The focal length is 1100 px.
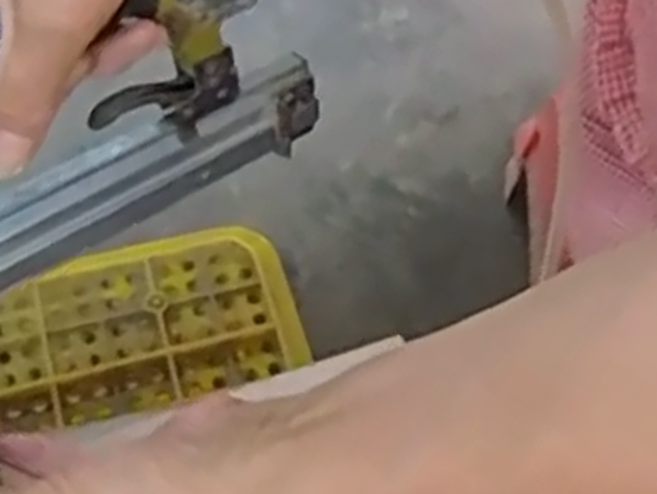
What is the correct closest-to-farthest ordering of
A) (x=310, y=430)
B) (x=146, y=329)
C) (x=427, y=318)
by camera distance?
(x=310, y=430)
(x=146, y=329)
(x=427, y=318)

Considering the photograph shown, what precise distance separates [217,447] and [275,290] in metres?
0.56

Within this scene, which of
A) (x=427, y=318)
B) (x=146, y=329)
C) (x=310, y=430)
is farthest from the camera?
(x=427, y=318)

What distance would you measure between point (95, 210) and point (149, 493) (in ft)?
0.39

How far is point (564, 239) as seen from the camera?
0.65 metres

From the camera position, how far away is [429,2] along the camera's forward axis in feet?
5.18

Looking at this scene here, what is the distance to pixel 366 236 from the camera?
132.5 centimetres

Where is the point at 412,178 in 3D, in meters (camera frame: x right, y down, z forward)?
(0.106, -0.087, 1.389)

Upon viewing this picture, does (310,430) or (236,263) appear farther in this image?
(236,263)

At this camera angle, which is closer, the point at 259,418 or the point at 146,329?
the point at 259,418

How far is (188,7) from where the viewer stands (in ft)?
1.27

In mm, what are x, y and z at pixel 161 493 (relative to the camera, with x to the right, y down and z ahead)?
(-56, 83, 368)

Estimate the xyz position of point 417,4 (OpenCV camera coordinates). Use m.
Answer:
(0.128, -0.350, 1.575)

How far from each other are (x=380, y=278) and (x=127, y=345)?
0.45 meters

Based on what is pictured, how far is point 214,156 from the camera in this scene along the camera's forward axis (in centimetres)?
46.0

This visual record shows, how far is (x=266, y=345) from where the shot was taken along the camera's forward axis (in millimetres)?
911

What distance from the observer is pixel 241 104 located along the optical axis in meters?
0.47

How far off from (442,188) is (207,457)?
1.03 m

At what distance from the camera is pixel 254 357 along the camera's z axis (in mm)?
901

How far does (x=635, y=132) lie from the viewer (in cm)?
52.7

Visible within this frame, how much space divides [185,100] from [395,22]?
116.2cm

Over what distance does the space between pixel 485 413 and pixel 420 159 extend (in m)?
1.12

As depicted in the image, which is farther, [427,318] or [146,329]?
[427,318]
